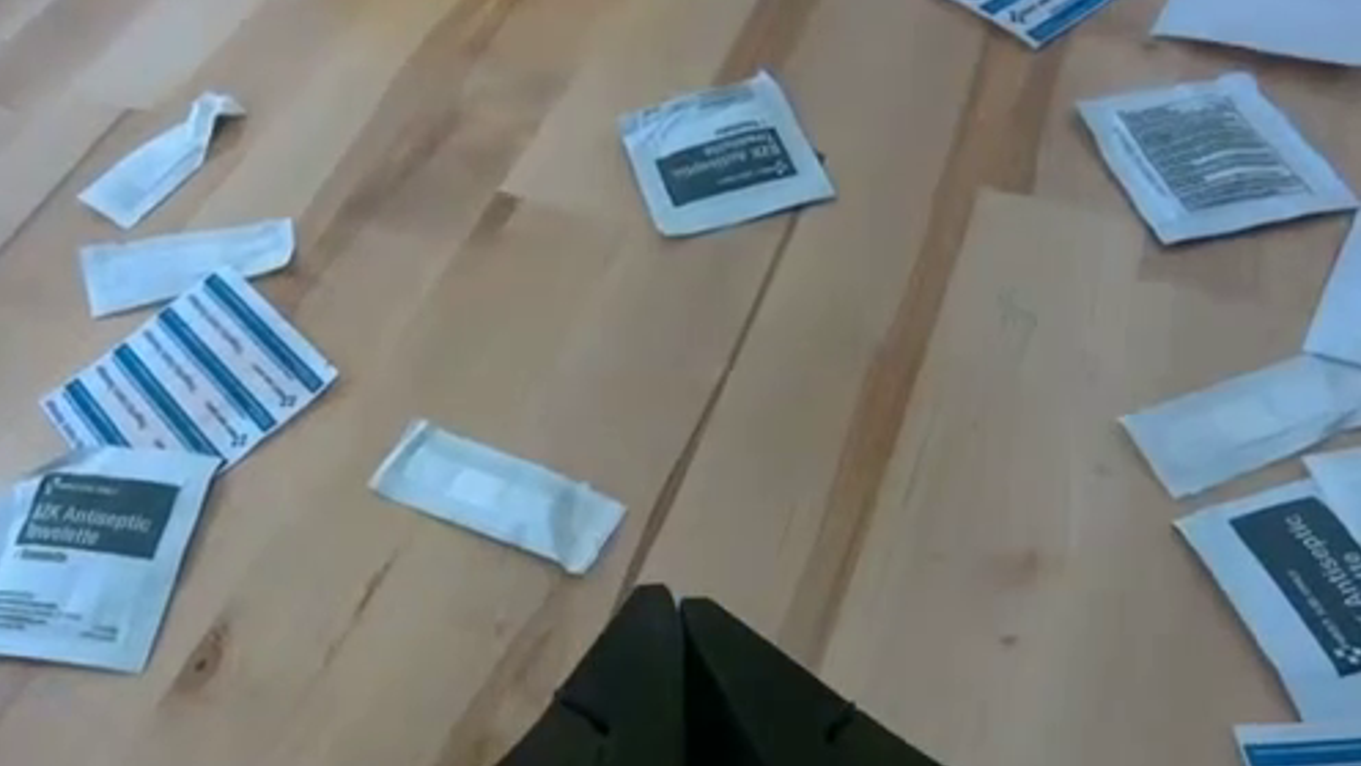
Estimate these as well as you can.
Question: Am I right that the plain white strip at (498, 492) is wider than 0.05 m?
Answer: No.

